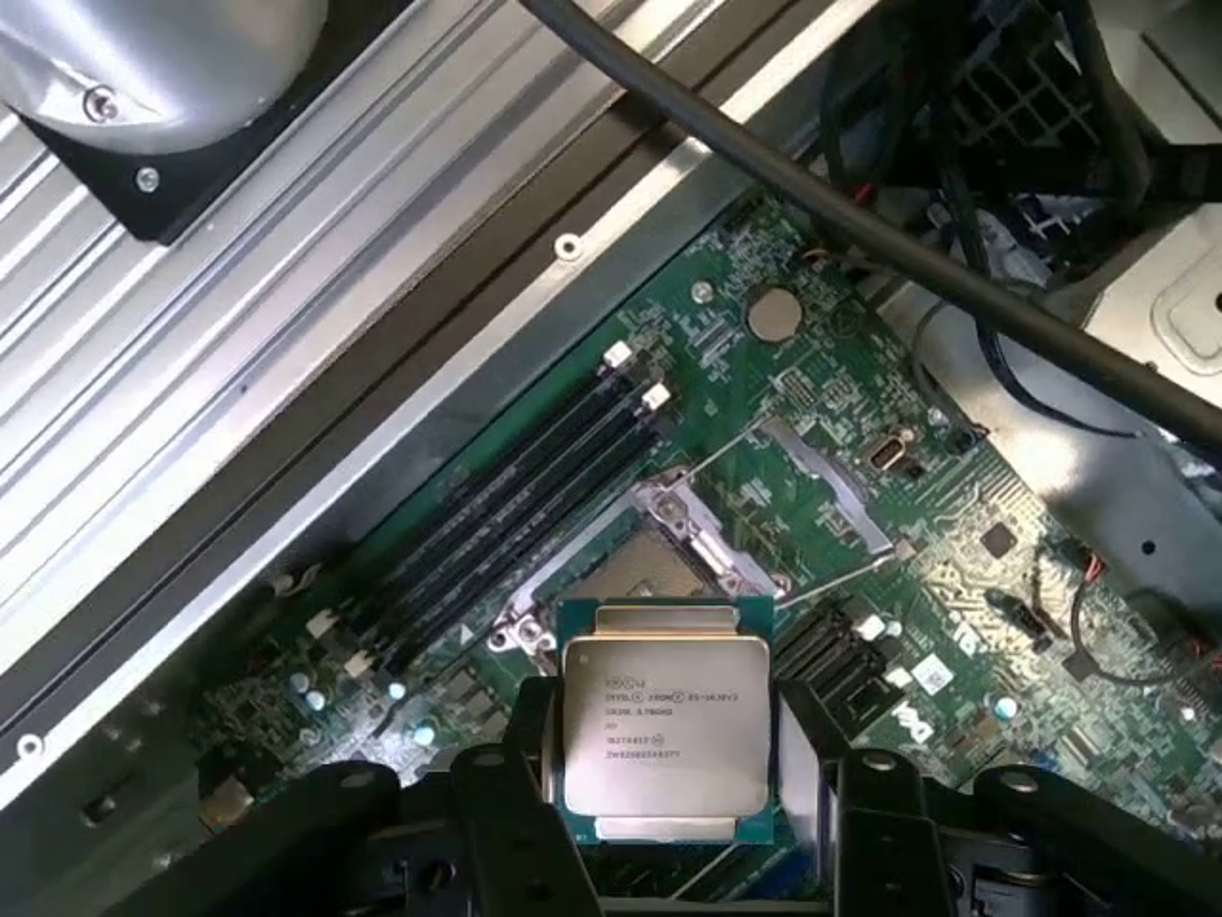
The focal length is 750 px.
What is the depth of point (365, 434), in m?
0.137
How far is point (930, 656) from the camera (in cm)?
29.0
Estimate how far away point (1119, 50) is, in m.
0.201
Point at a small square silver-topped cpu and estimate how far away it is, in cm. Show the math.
Location: (669, 734)
Edge pixels: (564, 725), (768, 725)
Apparent size = 768 - 564 = 204 px
Actual size ≈ 3.7 cm
Depth = focal length * actual size / apparent size = 750 * 3.7 / 204 = 13.6 cm
